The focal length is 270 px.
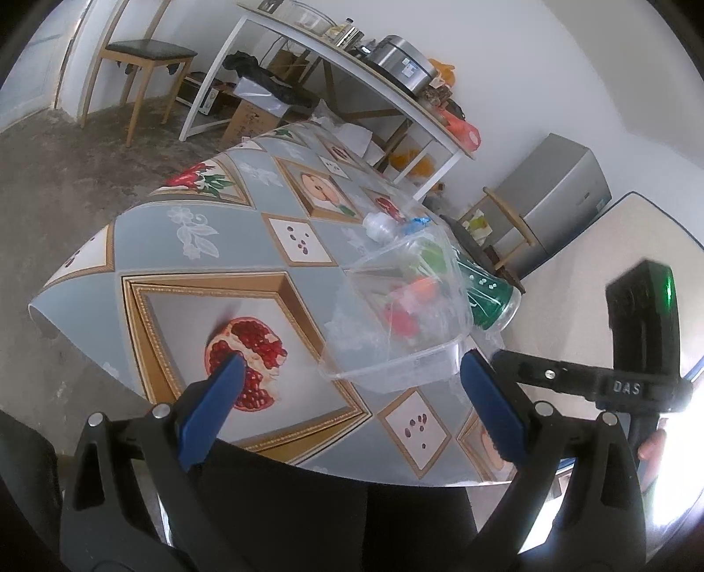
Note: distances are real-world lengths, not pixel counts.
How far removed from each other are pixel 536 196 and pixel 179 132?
7.999 feet

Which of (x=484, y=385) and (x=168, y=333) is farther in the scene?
(x=168, y=333)

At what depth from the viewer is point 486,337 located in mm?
434

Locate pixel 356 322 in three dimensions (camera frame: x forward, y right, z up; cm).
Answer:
(24.1, 0.2, -3.8)

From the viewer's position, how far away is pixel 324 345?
19.9cm

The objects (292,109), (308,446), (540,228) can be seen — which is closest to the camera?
(308,446)

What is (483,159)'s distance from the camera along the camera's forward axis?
208.0 centimetres

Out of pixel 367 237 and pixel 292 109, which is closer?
pixel 367 237

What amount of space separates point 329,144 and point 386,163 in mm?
1377

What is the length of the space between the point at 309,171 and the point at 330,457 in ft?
1.260

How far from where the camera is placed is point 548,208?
5.430 ft

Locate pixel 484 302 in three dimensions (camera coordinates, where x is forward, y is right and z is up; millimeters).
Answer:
(293, 155, -27)

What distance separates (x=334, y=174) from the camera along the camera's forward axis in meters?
0.469

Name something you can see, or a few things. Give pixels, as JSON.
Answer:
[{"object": "tub", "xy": [396, 321]}]

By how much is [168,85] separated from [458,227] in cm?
204.0

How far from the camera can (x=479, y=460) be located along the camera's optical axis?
214mm

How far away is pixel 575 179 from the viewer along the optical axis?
1459 mm

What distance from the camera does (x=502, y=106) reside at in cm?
172.8
